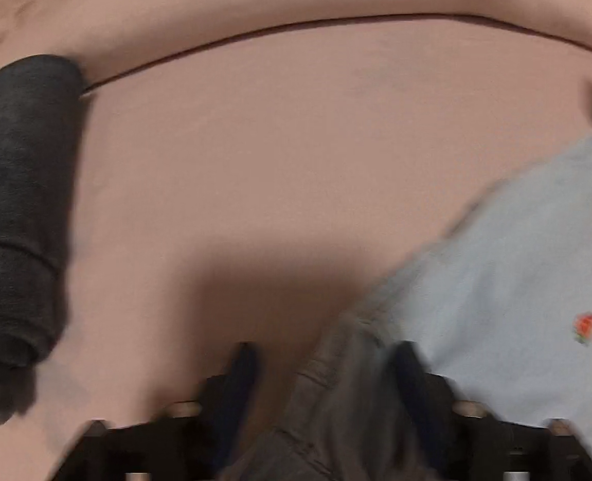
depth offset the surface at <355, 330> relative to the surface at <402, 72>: -5.1 cm.
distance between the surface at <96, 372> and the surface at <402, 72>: 19.6 cm.
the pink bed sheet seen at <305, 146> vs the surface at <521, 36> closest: The pink bed sheet seen at <305, 146>.
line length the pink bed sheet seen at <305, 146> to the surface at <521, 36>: 22.4 cm.
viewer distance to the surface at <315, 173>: 12.0 cm.
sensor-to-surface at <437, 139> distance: 12.4 cm.
